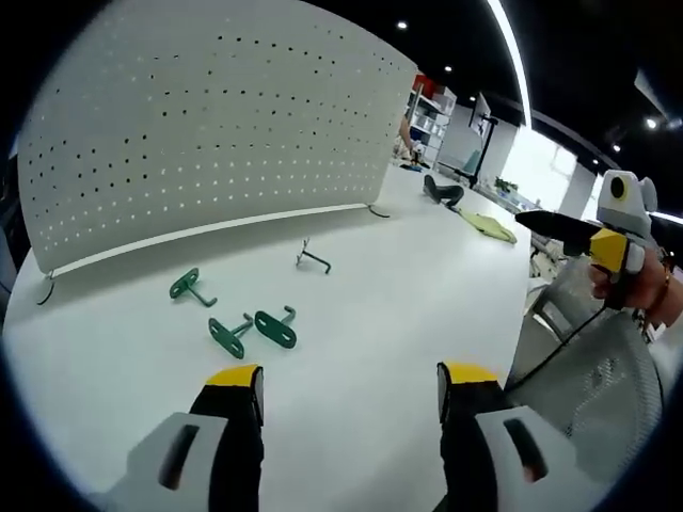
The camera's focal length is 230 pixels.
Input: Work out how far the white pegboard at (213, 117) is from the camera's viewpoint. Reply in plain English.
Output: Close to 20.6 centimetres.
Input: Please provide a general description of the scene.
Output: A perforated board stands along the far side of a white table, with several small metal hooks lying on the surface in front of it. Two gripper fingers with yellow tips extend into the lower part of the view. To the right, a hand holds a device, and shelves and bright windows are visible in the background.
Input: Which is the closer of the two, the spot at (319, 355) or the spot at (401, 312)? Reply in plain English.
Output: The spot at (319, 355) sits closer.
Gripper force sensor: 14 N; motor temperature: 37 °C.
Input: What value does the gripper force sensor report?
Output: The gripper force sensor reports 14 N.
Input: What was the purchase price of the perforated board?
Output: The price of the board cannot be determined from the photo.
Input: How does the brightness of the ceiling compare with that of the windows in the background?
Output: The ceiling is largely dark apart from its lights, whereas the windows appear very bright.
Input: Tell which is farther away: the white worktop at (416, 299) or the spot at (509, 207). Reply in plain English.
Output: The farther one is the spot at (509, 207).
